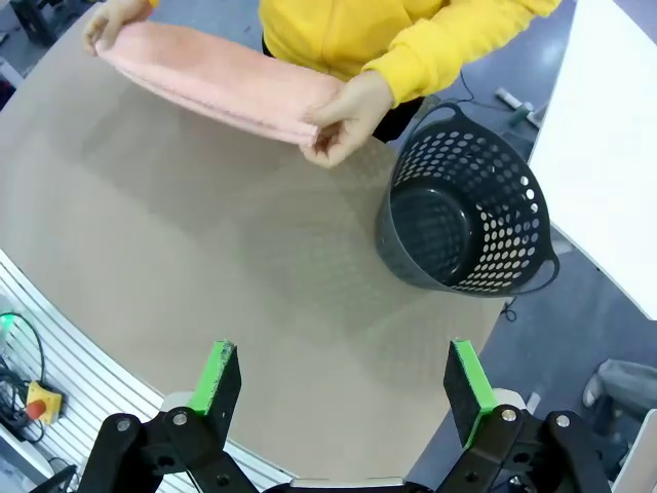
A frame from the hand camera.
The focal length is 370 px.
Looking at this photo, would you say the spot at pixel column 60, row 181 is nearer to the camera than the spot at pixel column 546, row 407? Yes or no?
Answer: yes
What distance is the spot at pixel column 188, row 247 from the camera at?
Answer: 610 millimeters
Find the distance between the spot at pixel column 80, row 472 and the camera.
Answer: 640 millimeters
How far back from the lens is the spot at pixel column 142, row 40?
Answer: 454 millimeters
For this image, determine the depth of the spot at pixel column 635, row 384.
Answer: 1207 millimeters
